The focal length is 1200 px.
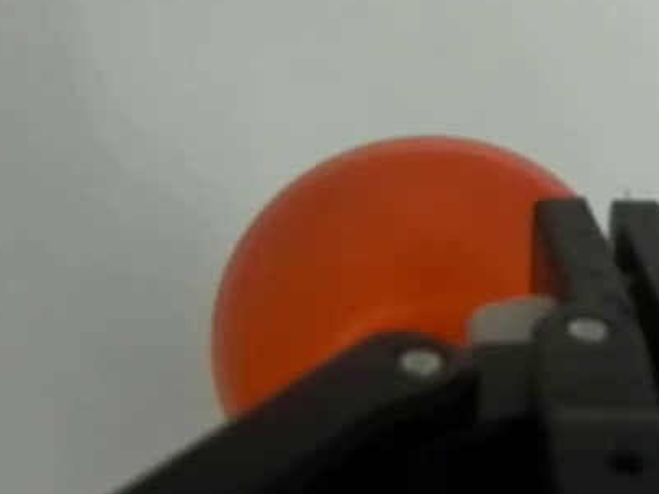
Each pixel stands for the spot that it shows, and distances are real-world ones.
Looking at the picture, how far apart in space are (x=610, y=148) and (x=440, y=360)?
0.261m

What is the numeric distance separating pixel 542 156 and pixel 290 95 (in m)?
0.081

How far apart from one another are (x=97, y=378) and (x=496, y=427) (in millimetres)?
275

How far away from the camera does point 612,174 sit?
1.222 feet

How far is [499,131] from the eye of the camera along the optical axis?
0.361 m

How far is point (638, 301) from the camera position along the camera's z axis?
142 mm

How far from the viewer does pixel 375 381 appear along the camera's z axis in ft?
0.388

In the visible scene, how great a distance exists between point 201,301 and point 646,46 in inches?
6.16

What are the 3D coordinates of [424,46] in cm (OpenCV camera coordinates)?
(2.8, -5.9, 34.5)

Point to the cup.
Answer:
(370,270)

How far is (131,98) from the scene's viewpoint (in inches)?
13.43

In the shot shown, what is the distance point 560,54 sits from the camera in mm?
352

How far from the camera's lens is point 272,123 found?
35.0cm

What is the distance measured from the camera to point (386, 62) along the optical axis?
0.346 meters

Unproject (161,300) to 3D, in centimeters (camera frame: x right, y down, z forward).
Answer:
(-5.1, 1.6, 37.2)
